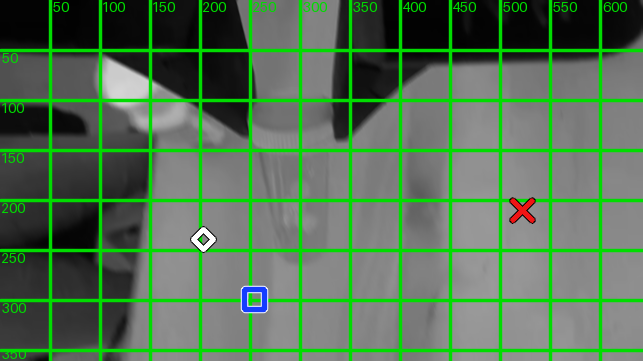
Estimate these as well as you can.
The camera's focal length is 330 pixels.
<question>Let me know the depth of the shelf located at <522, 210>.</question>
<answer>~24.7 cm.</answer>
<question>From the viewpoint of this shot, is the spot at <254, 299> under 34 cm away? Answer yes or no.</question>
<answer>Yes.</answer>
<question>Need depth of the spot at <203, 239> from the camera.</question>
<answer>~25.0 cm.</answer>
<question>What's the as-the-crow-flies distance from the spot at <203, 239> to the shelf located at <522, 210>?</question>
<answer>~24.6 cm.</answer>
